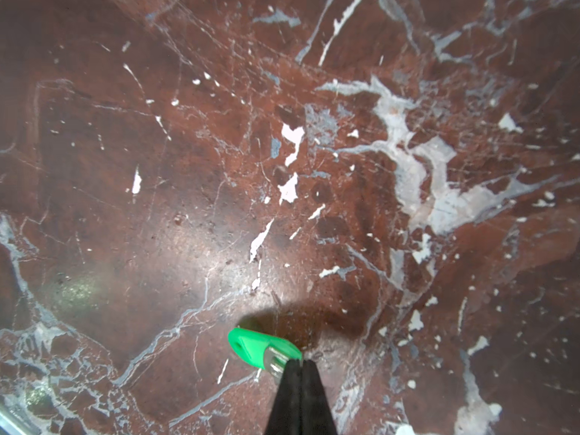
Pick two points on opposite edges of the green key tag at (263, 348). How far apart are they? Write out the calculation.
Actual span ≈ 1.9 cm
Opposite edges: (252, 366), (272, 335)
Span in the image = √((272 - 252)² + (366 - 335)²) = 37 px
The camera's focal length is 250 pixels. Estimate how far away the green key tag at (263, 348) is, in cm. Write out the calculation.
Depth = focal length × actual span / span in the image = 250 × 1.9 / 37 = 12.8 cm
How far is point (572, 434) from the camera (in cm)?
11.1
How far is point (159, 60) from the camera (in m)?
0.127
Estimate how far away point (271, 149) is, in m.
0.122
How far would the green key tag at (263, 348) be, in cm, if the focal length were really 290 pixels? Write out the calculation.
Depth = focal length × actual span / span in the image = 290 × 1.9 / 37 = 14.9 cm
